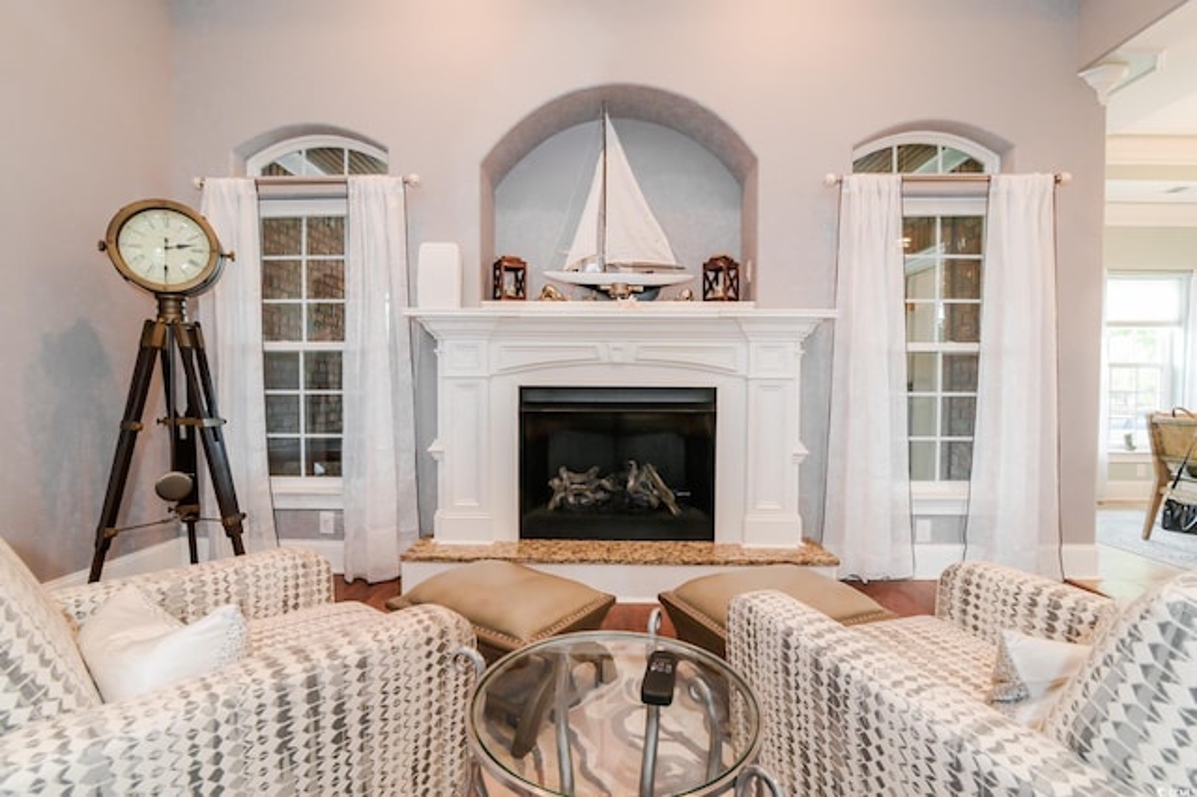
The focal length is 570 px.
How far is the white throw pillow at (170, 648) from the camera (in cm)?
95.8
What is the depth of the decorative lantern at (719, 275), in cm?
314.6
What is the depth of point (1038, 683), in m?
0.936
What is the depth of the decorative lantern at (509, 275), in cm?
316.8
